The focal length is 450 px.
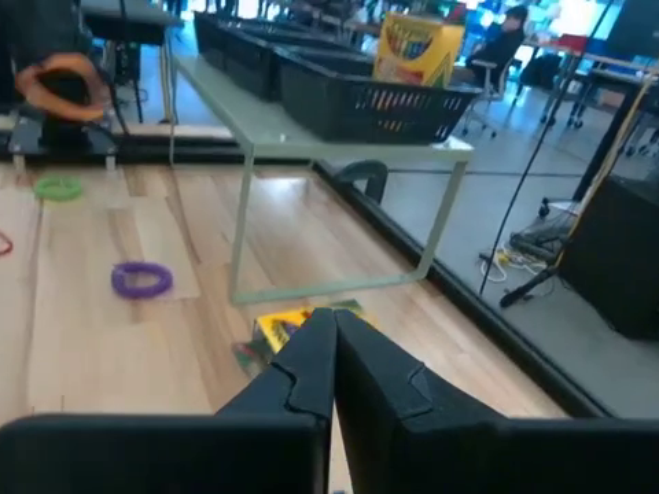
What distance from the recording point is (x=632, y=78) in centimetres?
264.3

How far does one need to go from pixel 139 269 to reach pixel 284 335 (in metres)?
0.17

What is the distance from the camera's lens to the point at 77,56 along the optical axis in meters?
0.50

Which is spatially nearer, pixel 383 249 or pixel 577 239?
pixel 383 249

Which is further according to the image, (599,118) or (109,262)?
(599,118)

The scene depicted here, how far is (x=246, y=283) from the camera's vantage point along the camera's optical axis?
16.97 inches

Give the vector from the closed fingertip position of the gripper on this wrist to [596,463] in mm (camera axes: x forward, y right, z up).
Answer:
(-73, 19, 2)

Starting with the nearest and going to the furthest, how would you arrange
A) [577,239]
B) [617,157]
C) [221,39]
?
[221,39]
[617,157]
[577,239]

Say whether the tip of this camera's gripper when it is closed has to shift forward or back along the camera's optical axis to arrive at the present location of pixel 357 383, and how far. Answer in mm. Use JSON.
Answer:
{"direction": "back", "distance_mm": 31}

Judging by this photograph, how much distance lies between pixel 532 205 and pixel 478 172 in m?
0.67

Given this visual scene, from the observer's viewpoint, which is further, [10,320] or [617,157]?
[617,157]

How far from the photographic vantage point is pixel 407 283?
0.50m

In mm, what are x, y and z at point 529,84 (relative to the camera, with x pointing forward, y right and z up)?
(5393, 2334, 1910)

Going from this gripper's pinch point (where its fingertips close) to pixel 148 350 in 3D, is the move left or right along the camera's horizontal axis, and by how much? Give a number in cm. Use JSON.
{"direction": "left", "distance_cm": 14.1}

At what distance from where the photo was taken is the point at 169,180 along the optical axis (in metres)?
0.59

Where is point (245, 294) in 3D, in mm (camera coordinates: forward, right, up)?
(410, -79, -44)

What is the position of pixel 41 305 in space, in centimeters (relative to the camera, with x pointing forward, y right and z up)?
(34.3, -23.4, -4.7)

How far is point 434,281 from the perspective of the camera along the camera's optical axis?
50.7 cm

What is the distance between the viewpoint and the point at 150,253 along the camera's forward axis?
0.44 meters

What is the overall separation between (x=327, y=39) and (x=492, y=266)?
210.5 centimetres

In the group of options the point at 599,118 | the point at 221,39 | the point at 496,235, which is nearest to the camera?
the point at 221,39

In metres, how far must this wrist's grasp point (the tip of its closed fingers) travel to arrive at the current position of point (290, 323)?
0.25

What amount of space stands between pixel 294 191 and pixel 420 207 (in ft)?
7.83

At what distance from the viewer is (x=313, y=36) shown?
54.8 cm

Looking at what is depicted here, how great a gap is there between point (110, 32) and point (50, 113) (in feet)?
1.56

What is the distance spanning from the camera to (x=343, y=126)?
1.183 ft

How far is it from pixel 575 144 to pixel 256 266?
5.25 metres
